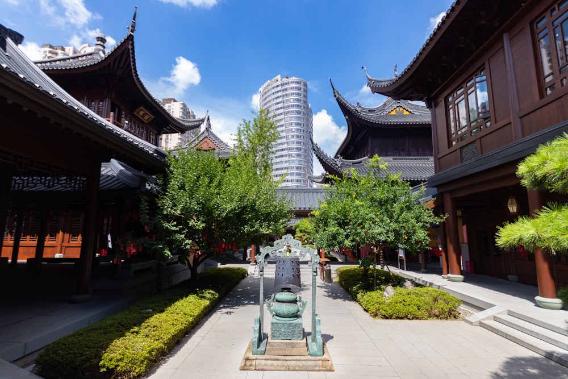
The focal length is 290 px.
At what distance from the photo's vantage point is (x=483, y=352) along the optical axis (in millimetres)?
5023

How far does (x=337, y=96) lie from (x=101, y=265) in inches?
627

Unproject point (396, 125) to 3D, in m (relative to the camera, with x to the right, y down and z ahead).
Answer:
(7.39, -4.17, 18.92)

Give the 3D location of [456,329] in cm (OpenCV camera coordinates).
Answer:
(373, 303, 622)

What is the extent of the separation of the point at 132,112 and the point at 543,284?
1730cm

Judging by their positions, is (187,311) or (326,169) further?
(326,169)

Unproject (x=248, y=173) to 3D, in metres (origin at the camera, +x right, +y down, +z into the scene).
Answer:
(-1.16, -0.52, 9.40)

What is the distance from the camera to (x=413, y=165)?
61.6ft

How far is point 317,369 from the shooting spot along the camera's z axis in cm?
433

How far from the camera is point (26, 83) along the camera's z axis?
3824 millimetres

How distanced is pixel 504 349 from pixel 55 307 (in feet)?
31.0

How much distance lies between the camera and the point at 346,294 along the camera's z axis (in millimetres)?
10172

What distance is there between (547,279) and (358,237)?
13.6 feet

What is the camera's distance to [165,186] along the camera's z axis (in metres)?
8.42

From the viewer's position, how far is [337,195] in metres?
9.66

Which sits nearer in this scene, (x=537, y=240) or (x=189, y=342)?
(x=537, y=240)

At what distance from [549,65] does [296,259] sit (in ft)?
27.1

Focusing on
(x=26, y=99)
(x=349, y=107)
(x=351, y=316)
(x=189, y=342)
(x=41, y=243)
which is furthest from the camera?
(x=349, y=107)

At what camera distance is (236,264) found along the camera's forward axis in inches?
695

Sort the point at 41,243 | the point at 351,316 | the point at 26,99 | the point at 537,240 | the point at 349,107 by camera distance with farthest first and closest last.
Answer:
the point at 349,107 > the point at 41,243 > the point at 351,316 > the point at 26,99 > the point at 537,240

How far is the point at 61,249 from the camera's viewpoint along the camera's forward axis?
16500 mm

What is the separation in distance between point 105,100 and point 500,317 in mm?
15934

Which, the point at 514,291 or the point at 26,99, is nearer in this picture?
the point at 26,99
